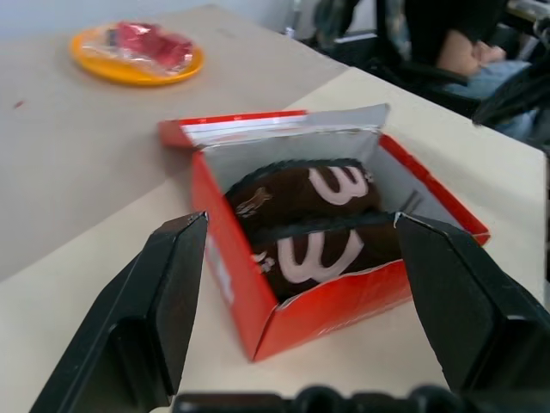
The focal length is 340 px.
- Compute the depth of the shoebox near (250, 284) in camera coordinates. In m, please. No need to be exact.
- About 0.20 metres
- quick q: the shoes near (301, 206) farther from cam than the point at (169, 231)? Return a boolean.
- True
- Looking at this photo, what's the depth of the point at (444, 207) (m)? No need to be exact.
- About 0.28 metres
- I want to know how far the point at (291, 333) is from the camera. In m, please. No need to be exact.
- About 0.21 metres
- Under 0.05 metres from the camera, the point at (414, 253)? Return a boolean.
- False
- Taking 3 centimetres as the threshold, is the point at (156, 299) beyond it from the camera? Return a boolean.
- True
